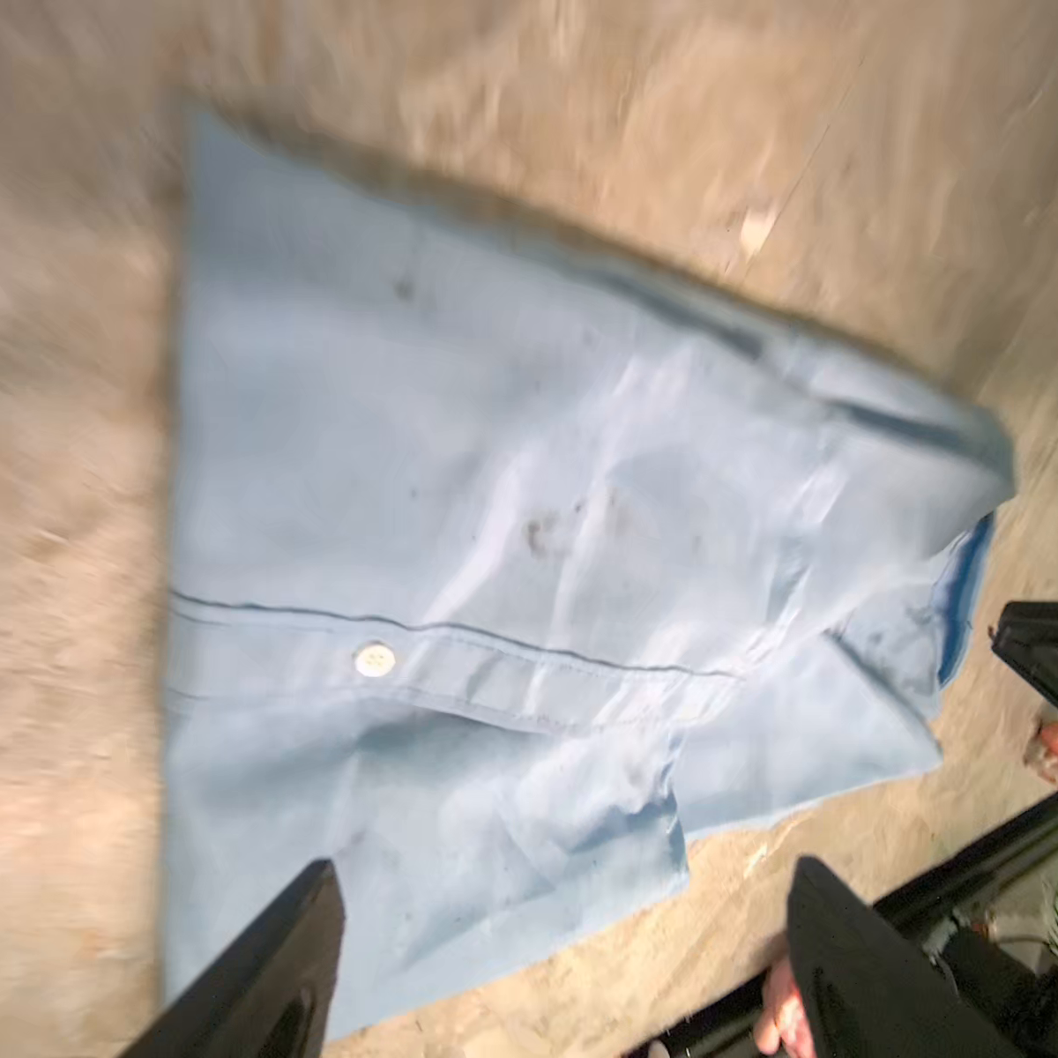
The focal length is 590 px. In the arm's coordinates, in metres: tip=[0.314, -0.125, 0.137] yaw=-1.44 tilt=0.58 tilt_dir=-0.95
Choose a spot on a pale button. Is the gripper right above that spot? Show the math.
Pale button: pixel (374, 659)
Where the gripper would land: (384, 651)
Gap right in the image ≈ -0.003 m
Gap up in the image ≈ -0.003 m
Image right, in the arm's axes = (cos(yaw), sin(yaw)) = (cos(-1.44), sin(-1.44)) = (0.130, -0.991)
Image up, in the arm's axes = (-sin(yaw), cos(yaw)) = (0.991, 0.130)
Move = gap right × image right + gap up × image up = -0.003 × (0.130, -0.991) + (-0.003) × (0.991, 0.130) = (-0.003, 0.003) m
New position = tip + move = (0.314, -0.125) + (-0.003, 0.003) = (0.311, -0.122) m
Length of the move = √((-0.003)² + 0.003²) = 0.004 m
Lined up (within 0.02 m)? 0.004 < 0.02, so yes
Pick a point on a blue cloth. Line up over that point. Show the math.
Blue cloth: pixel (526, 468)
Where the gripper would land: (384, 651)
Gap right in the image ≈ 0.043 m
Gap up in the image ≈ 0.053 m
Image right, in the arm's axes = (cos(yaw), sin(yaw)) = (cos(-1.44), sin(-1.44)) = (0.130, -0.991)
Image up, in the arm's axes = (-sin(yaw), cos(yaw)) = (0.991, 0.130)
Move = gap right × image right + gap up × image up = 0.043 × (0.130, -0.991) + 0.053 × (0.991, 0.130) = (0.058, -0.036) m
New position = tip + move = (0.314, -0.125) + (0.058, -0.036) = (0.372, -0.161) m
Length of the move = √(0.058² + (-0.036)²) = 0.068 m
Lined up before moving (within 0.02 m)? 0.068 ≥ 0.02, so no
